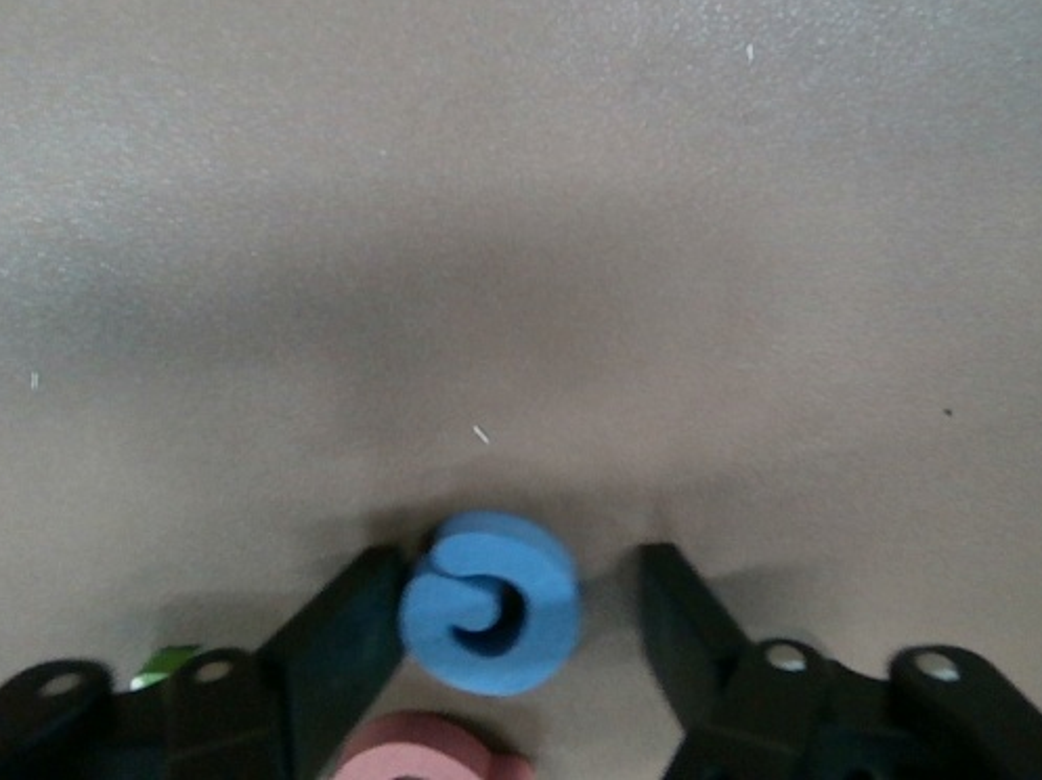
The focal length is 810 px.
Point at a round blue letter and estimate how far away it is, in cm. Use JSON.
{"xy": [491, 602], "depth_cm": 14.3}
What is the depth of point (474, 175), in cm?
13.6
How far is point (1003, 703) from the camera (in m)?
0.099
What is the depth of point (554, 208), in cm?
13.7
